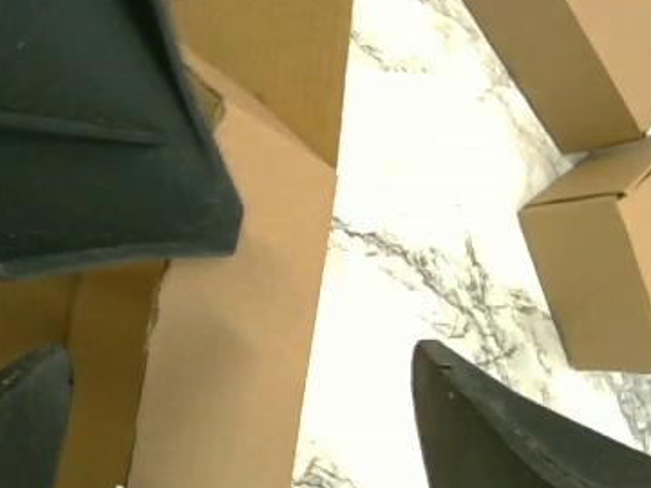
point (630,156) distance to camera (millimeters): 434
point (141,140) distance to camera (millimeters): 128
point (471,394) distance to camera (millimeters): 112
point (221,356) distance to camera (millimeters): 166
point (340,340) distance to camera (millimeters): 332
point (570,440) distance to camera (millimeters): 93
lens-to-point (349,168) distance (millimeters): 345
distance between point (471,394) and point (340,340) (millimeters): 221
